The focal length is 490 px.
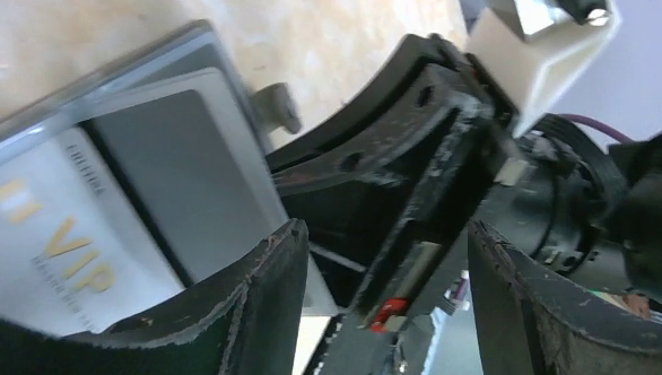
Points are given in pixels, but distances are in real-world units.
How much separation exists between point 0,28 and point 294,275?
0.391 feet

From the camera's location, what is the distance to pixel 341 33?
1.042ft

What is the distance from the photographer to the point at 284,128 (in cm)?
24.6

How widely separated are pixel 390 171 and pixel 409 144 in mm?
15

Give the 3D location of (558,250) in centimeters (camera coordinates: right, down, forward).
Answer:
(9.0, 2.5, 18.6)

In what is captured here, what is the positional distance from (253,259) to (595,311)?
70mm

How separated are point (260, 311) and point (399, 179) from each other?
84 millimetres

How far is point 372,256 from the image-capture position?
0.592ft

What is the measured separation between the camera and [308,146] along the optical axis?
18.2 centimetres

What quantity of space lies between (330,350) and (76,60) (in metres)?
0.198

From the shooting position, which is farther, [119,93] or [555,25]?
[119,93]

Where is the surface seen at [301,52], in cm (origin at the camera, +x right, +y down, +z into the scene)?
(-1.7, -7.8, 28.1)

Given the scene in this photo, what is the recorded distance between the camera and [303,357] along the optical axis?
0.889 feet

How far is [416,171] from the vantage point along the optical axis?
6.35 inches

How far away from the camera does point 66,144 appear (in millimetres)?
168

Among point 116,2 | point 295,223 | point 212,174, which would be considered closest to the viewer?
point 295,223

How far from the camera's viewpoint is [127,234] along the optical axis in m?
0.183

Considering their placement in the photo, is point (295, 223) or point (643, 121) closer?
point (295, 223)

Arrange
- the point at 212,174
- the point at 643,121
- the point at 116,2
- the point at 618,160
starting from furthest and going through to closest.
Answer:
the point at 643,121 → the point at 618,160 → the point at 116,2 → the point at 212,174

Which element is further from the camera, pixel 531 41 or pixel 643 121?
pixel 643 121

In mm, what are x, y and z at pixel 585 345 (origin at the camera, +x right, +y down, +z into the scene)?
(32, 20, 58)

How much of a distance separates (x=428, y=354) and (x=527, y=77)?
11.57 inches

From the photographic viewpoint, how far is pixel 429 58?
16.5 centimetres
